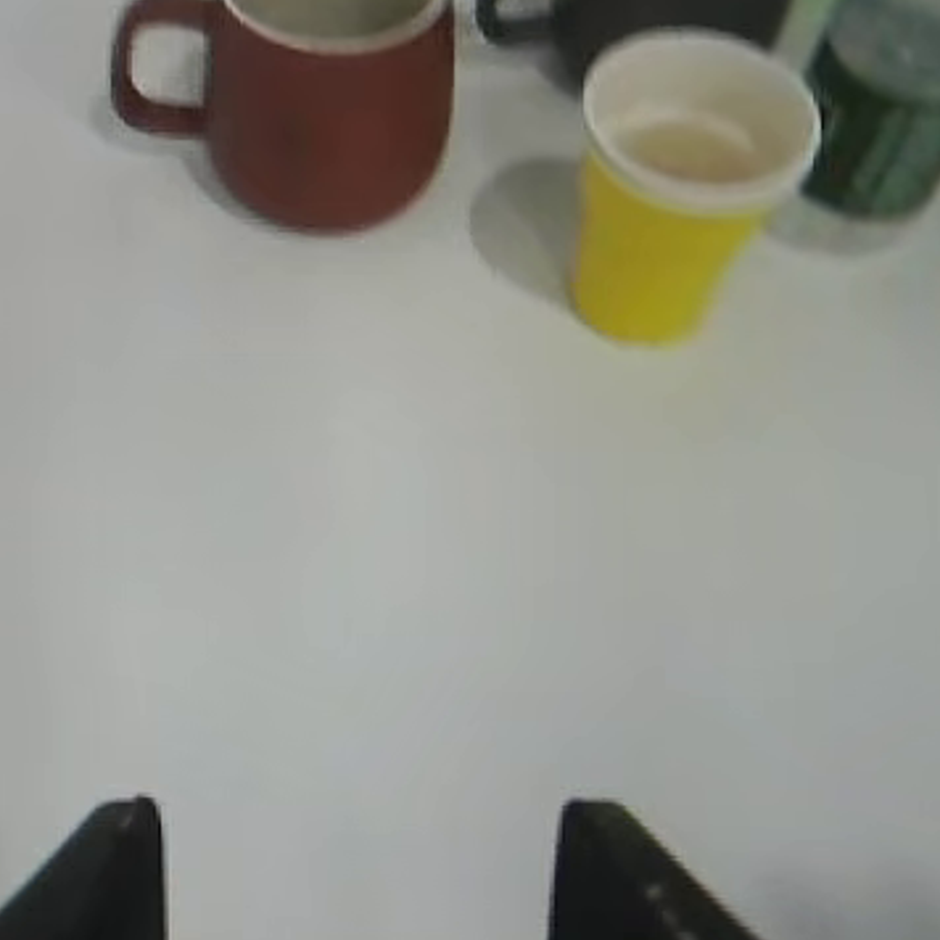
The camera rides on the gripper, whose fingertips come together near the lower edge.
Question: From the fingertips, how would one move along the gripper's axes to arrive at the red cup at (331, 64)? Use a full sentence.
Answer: In gripper coordinates, the offset from the fingertips to the red cup at (331, 64) is 0.4 centimetres left, 7.1 centimetres up and 33.4 centimetres forward.

